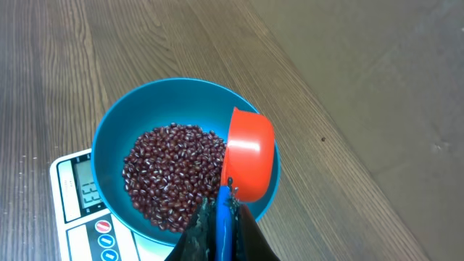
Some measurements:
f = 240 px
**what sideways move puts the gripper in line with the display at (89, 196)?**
15 cm to the left

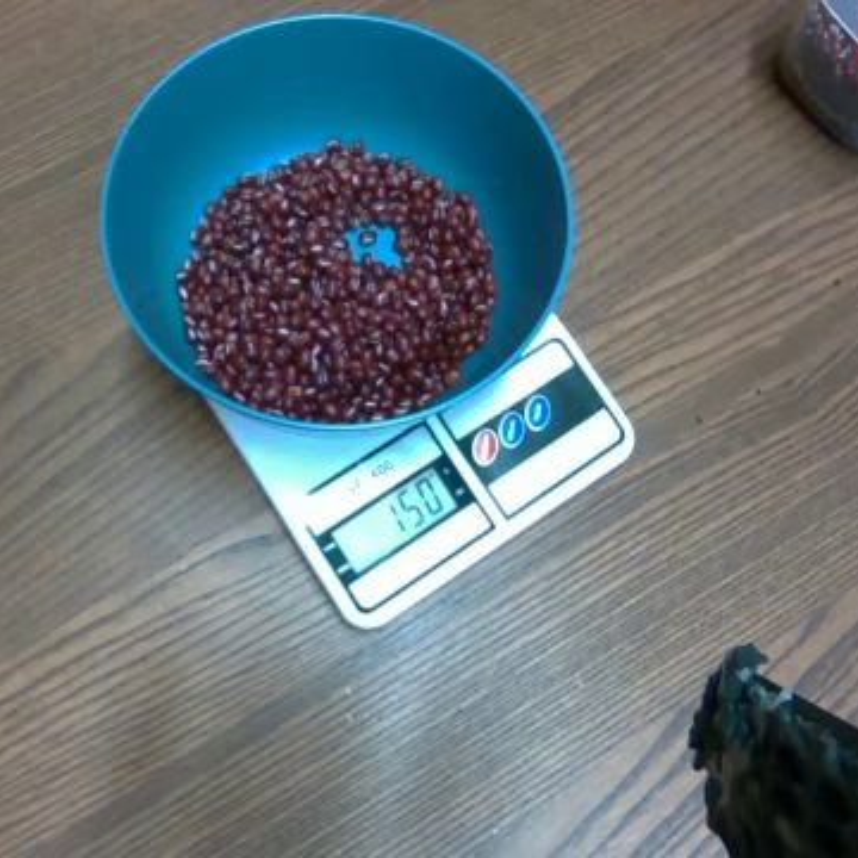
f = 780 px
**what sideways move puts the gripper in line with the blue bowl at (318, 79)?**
1 cm to the left

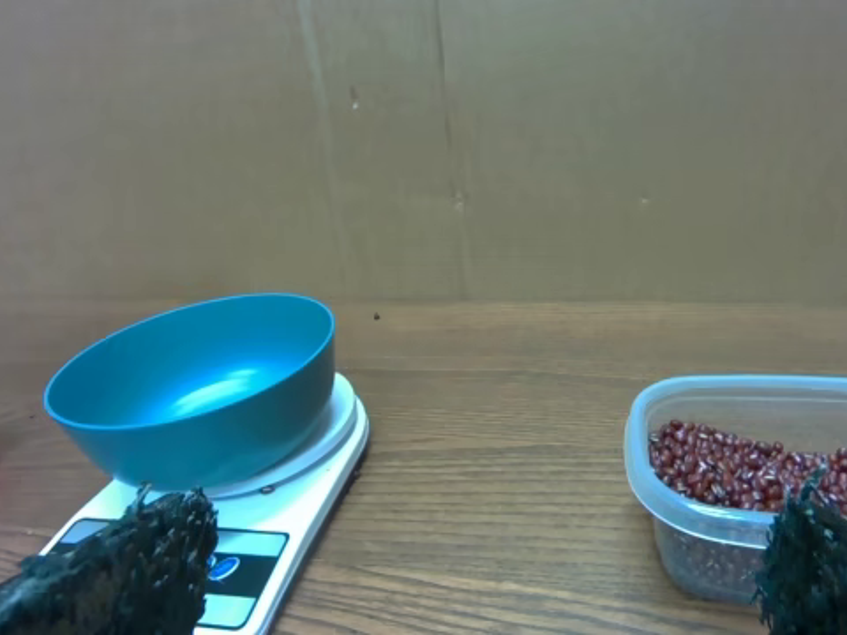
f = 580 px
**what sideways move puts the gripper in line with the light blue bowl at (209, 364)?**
22 cm to the left

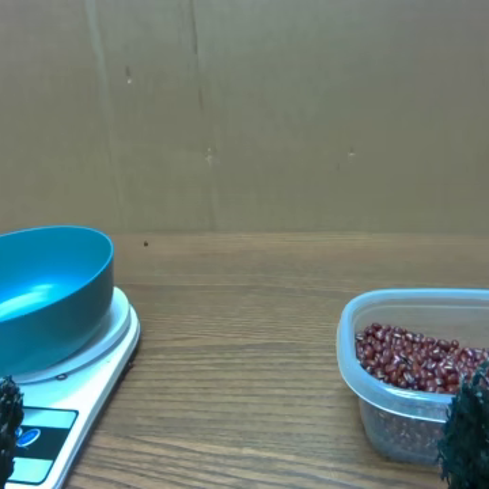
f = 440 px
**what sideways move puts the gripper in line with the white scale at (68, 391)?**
13 cm to the left

